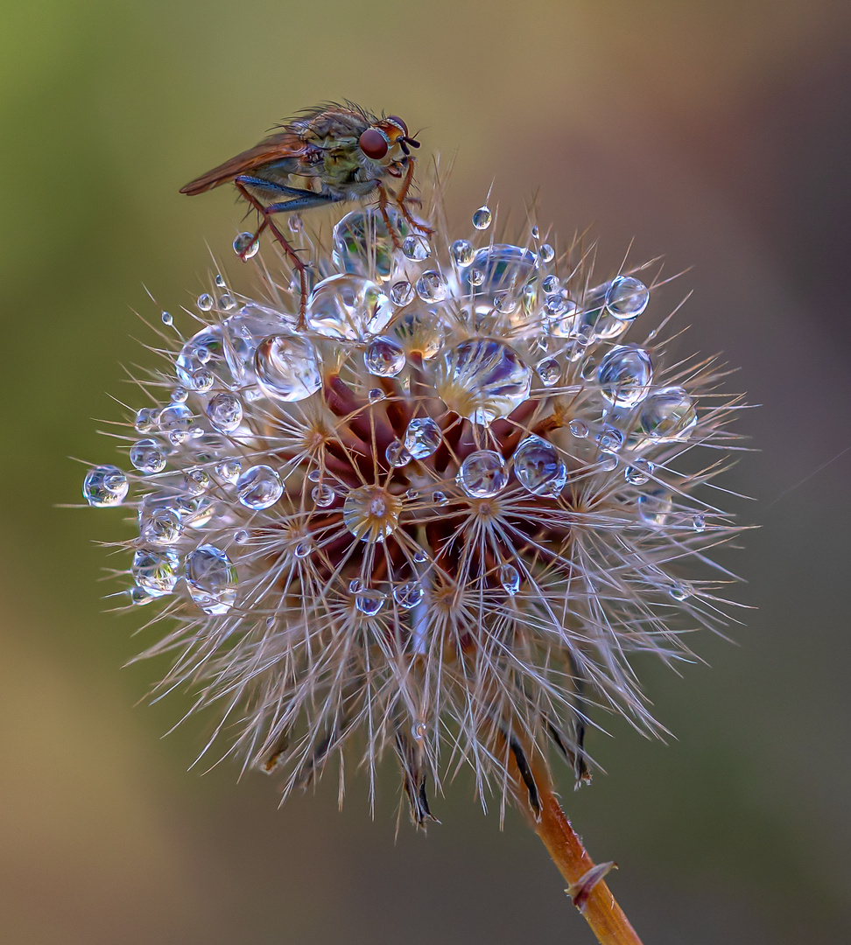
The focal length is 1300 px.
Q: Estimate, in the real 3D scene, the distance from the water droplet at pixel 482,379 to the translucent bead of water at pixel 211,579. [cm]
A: 1.3 cm
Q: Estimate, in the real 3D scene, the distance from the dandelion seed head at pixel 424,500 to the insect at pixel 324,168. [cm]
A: 1.4 cm
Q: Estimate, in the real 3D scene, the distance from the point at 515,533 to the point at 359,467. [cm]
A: 0.7 cm
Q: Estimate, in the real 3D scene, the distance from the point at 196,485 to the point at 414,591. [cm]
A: 1.0 cm
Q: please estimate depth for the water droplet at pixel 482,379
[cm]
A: 4.8 cm
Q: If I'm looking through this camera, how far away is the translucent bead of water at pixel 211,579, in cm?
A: 4.9 cm
